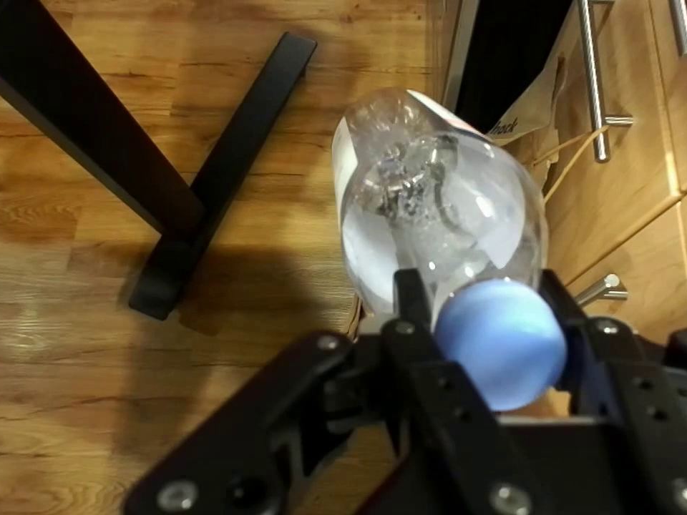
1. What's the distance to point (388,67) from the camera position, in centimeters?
120.4
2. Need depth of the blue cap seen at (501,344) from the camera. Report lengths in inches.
5.2
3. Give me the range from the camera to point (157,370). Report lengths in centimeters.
102.3
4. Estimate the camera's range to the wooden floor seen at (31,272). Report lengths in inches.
43.4
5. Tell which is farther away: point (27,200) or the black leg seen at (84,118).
point (27,200)
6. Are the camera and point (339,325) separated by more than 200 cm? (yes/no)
no
